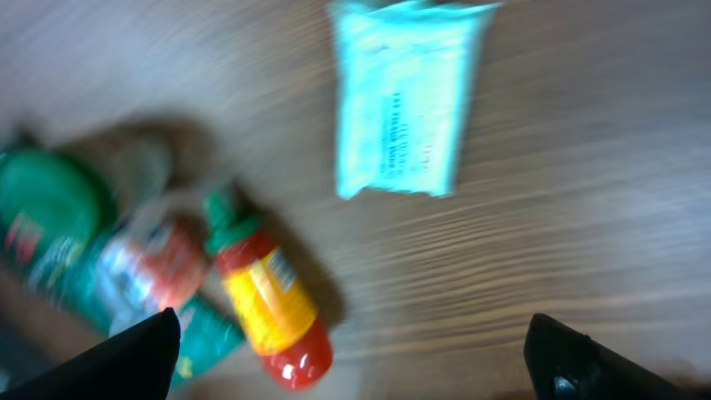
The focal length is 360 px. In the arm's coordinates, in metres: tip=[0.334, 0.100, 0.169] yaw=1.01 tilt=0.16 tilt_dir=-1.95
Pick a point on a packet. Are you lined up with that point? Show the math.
Packet: pixel (408, 43)
Spot straight below the gripper: (390, 147)
Error right in the picture ≈ 0.006 m
Error up in the picture ≈ 0.063 m
Picture right, in the arm's axes = (cos(yaw), sin(yaw)) = (cos(1.01), sin(1.01)) = (0.532, 0.847)
Picture up, in the arm's axes = (-sin(yaw), cos(yaw)) = (-0.847, 0.532)
Move = error right × picture right + error up × picture up = 0.006 × (0.532, 0.847) + 0.063 × (-0.847, 0.532) = (-0.050, 0.039) m
Goal = tip + move = (0.334, 0.100) + (-0.050, 0.039) = (0.284, 0.139) m
Distance to move = √((-0.050)² + 0.039²) = 0.063 m
Lined up (within 0.02 m)? 0.063 ≥ 0.02, so no
